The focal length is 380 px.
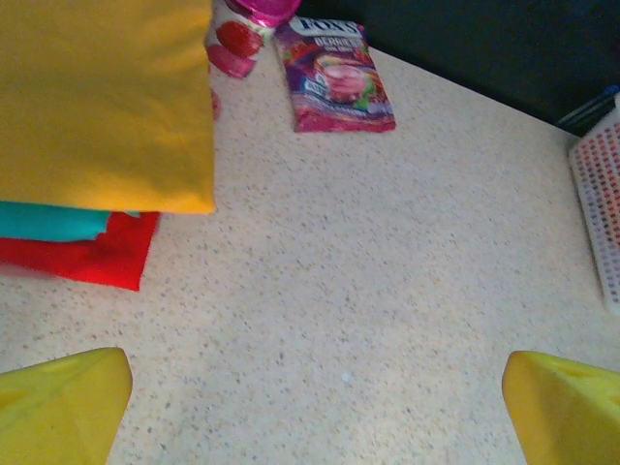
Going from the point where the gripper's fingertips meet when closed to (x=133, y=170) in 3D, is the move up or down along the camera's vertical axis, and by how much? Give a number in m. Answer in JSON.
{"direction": "up", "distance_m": 0.070}

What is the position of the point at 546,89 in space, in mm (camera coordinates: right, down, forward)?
(370, -222, 582)

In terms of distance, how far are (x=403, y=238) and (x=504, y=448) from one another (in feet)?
0.774

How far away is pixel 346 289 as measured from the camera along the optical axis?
0.367m

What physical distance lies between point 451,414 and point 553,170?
1.424 feet

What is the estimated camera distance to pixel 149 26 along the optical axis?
259mm

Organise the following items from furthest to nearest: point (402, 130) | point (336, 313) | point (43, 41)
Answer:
point (402, 130) > point (336, 313) > point (43, 41)

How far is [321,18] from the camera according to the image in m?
0.480

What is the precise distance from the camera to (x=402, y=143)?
467 mm

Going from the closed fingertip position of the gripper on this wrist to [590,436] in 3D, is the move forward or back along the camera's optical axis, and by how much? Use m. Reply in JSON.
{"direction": "back", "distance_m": 0.028}

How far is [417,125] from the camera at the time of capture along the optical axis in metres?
0.490

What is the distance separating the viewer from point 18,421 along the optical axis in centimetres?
6.1

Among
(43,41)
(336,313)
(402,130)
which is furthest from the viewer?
(402,130)

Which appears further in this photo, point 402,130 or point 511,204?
point 511,204

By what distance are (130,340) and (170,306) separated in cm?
3.7

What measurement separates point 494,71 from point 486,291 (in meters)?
0.331

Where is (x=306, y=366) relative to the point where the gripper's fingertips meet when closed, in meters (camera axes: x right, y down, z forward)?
(-0.004, 0.082, 0.232)

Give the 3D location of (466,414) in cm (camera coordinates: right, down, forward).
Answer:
(15.7, 18.3, 37.5)

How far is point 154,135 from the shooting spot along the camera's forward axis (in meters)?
0.232

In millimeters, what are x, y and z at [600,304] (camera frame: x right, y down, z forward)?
(410, 103, 527)

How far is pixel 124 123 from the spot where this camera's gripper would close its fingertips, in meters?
0.197

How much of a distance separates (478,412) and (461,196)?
25.1 cm

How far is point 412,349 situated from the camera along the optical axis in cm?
37.4

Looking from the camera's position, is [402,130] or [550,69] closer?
[402,130]

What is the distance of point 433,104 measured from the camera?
0.520 meters

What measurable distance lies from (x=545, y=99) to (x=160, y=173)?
0.627 meters

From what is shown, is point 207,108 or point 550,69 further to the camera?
point 550,69
